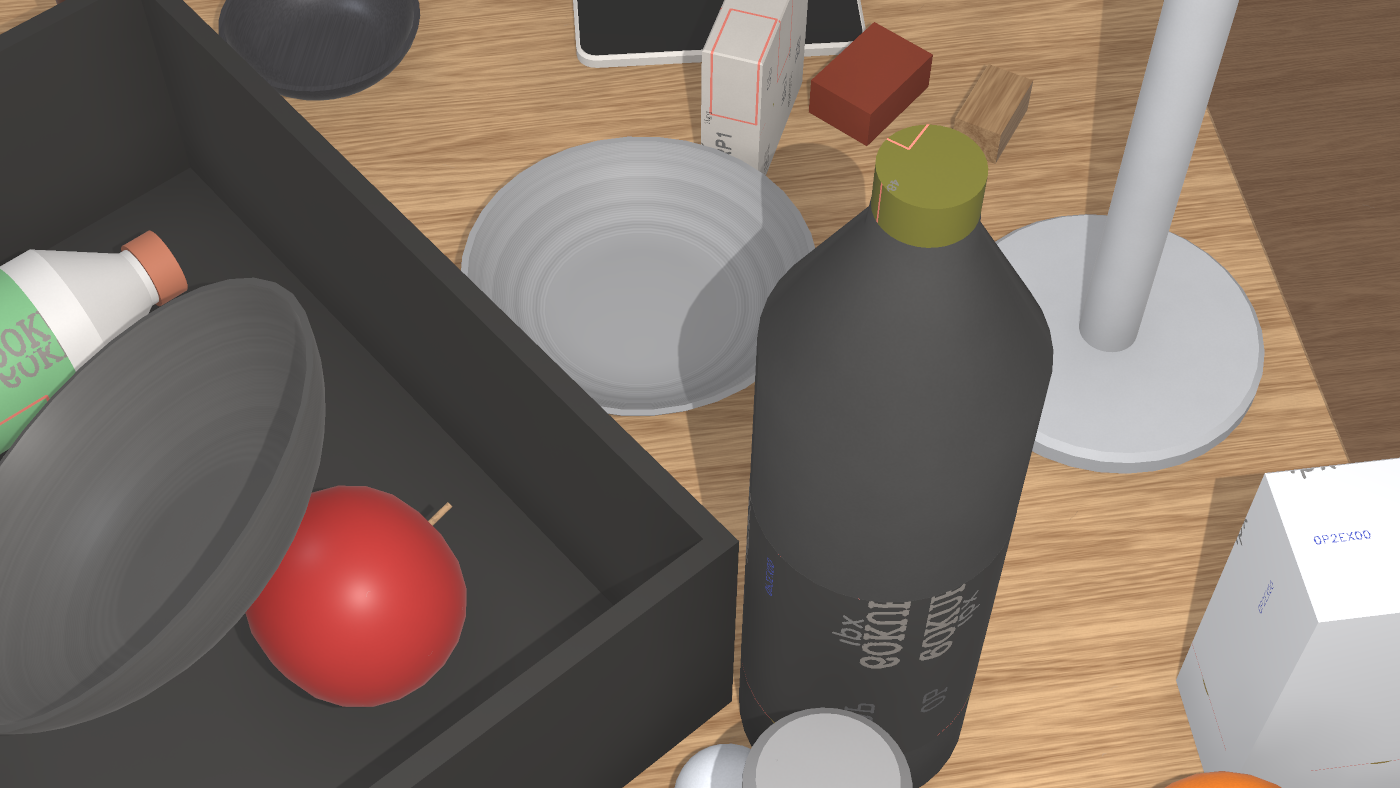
Prompt: Tell me the distance from the viewpoint to the bottle @ (889,455). (in mm) No need to be exact.
Response: 575 mm

Prompt: Tell me which of the bowl @ (639,267) and the spot at (827,261) is more distant from the lens.
Response: the bowl @ (639,267)

Prompt: the depth at the box @ (752,77) (mm)? No need to be exact.
Response: 876 mm

Prompt: The spot at (950,603) vs the spot at (1331,224): is the first one nearer the camera?
Response: yes

